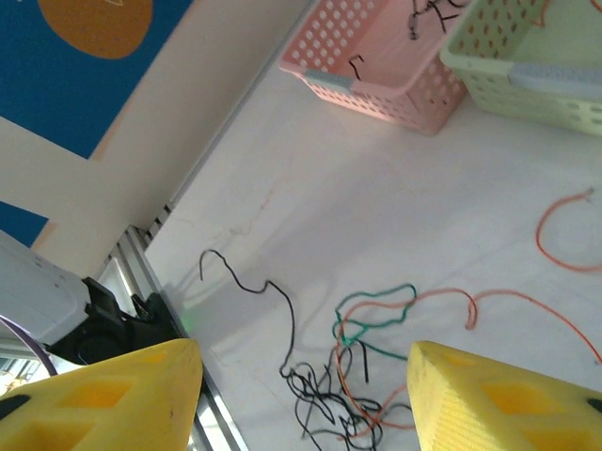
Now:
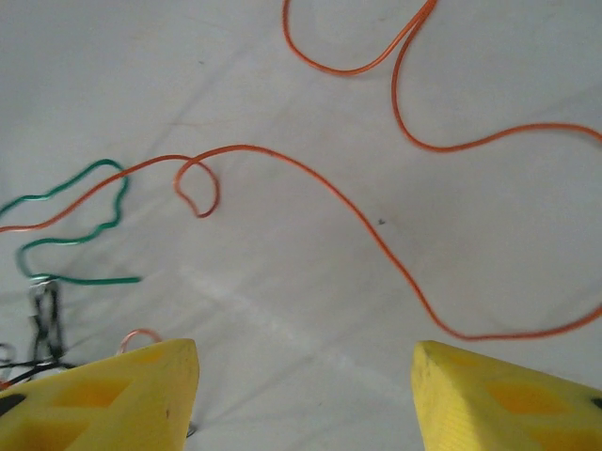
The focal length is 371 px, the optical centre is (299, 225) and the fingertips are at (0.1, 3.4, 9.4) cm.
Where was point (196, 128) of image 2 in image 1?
[466, 279]
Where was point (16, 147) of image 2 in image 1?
[350, 267]
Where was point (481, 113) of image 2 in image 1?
out of view
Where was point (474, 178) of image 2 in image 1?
out of view
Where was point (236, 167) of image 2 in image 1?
[490, 306]
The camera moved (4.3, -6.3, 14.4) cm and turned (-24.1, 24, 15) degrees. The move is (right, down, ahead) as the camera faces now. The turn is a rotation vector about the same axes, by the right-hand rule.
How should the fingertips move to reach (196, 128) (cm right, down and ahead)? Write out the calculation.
In image 1: (466, 279)
Lens distortion: small
Corrected for the turn = (466, 279) rotated by (24.1, -24, -15) degrees = (291, 98)
Parallax in x = 291 - 196 = 95 px
Pixels from centre = 291 - 299 = -8 px
Depth = (focal length * move right - pixels from centre * move ahead) / parallax = (371 * 4.3 - (-8) * 14.4) / 95 = (1595.3 - (-115.2)) / 95 = 1710.5 / 95 = 18.0 cm
Right of the camera = (x - centre x) * depth / focal length = (196 - 299) * 18.0 / 371 = -5.0 cm
Down from the camera = (y - centre y) * depth / focal length = (128 - 225) * 18.0 / 371 = -4.7 cm
Offset = (right, down, depth) - fingertips = (-5.0, -4.7, 18.0) - (0.1, 3.4, 9.4) = (-5.1, -8.1, 8.6) cm
Between the fingers? no
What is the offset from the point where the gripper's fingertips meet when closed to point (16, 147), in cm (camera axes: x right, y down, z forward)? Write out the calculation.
In image 1: (350, 267)
Lens distortion: small
Corrected for the turn = (350, 267) rotated by (24.1, -24, -15) degrees = (177, 111)
Parallax in x = 177 - 16 = 161 px
Pixels from centre = 177 - 299 = -122 px
Depth = (focal length * move right - pixels from centre * move ahead) / parallax = (371 * 4.3 - (-122) * 14.4) / 161 = (1595.3 - (-1756.8)) / 161 = 3352.1 / 161 = 20.8 cm
Right of the camera: about -16.0 cm
Down from the camera: about -4.4 cm
Offset = (right, down, depth) - fingertips = (-16.0, -4.4, 20.8) - (0.1, 3.4, 9.4) = (-16.1, -7.8, 11.4) cm
Between the fingers? no
